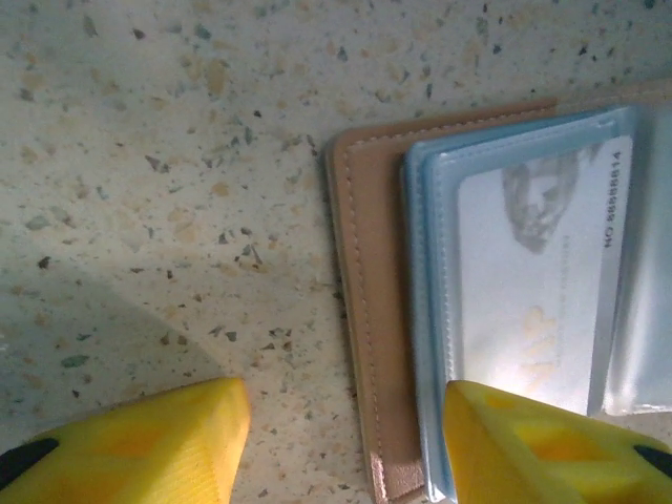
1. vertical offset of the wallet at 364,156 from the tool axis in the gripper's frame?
up 0.052 m
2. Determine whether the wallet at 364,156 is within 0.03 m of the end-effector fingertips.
no
